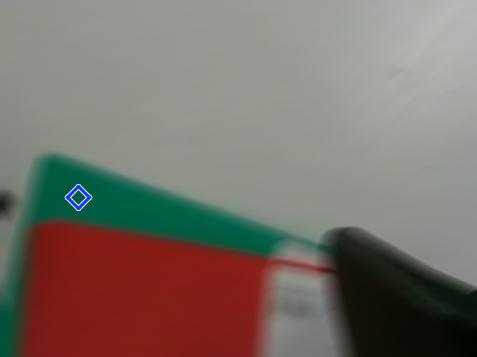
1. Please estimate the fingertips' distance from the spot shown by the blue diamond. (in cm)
I'd put it at 28.0 centimetres.
